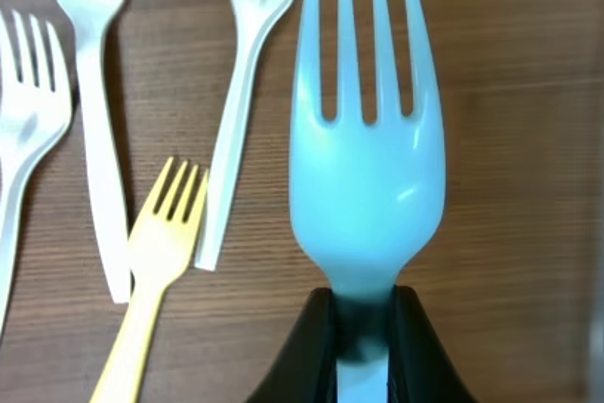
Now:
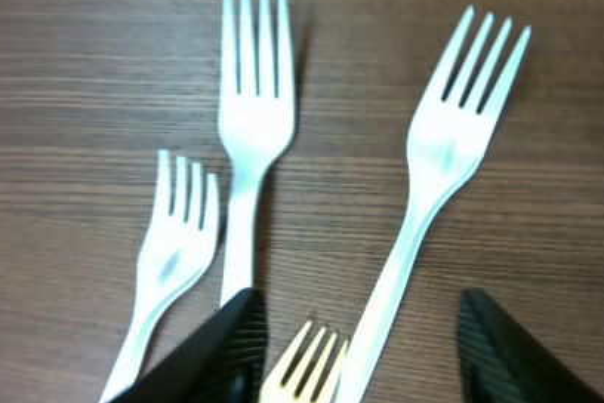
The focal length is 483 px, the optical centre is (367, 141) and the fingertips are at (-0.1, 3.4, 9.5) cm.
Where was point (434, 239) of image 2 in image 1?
[266, 70]
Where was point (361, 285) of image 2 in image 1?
[212, 120]
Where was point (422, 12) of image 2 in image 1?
out of view
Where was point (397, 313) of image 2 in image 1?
[246, 138]
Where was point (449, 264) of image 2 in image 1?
[282, 90]
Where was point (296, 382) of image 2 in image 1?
[167, 209]
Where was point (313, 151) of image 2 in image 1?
[148, 8]
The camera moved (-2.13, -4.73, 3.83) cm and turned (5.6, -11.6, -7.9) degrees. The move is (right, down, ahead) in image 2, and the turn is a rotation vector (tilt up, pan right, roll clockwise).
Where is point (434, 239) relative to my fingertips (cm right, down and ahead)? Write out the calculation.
Match in image 1: (266, 70)
Lens distortion: small
Without the rotation = (266, 70) rotated by (-5.6, 11.6, 7.9) degrees = (373, 112)
Parallax in y = 112 - 239 = -127 px
Pixels from centre = 112 - 141 = -29 px
Depth = (focal length * move down - pixels from centre * move ahead) / parallax = (483 * (-4.73) - (-29) * 3.83) / (-127) = (-2284.59 - (-111.07)) / (-127) = -2173.52 / (-127) = 17.1 cm
Right of the camera = (x - centre x) * depth / focal length = (434 - 367) * 17.1 / 483 = 2.4 cm
Down from the camera = (y - centre y) * depth / focal length = (239 - 141) * 17.1 / 483 = 3.5 cm
Offset = (right, down, depth) - fingertips = (2.4, 3.5, 17.1) - (-0.1, 3.4, 9.5) = (2.5, 0.1, 7.6) cm
Between the fingers? no
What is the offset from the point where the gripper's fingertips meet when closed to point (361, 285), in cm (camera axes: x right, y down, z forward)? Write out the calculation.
Match in image 1: (212, 120)
Lens distortion: small
Without the rotation = (212, 120) rotated by (-5.6, 11.6, 7.9) degrees = (315, 154)
Parallax in y = 154 - 285 = -131 px
Pixels from centre = 154 - 141 = 13 px
Depth = (focal length * move down - pixels from centre * move ahead) / parallax = (483 * (-4.73) - 13 * 3.83) / (-131) = (-2284.59 - 49.79) / (-131) = -2334.38 / (-131) = 17.8 cm
Right of the camera = (x - centre x) * depth / focal length = (361 - 367) * 17.8 / 483 = -0.2 cm
Down from the camera = (y - centre y) * depth / focal length = (285 - 141) * 17.8 / 483 = 5.3 cm
Offset = (right, down, depth) - fingertips = (-0.2, 5.3, 17.8) - (-0.1, 3.4, 9.5) = (-0.1, 1.9, 8.3) cm
Between the fingers? no
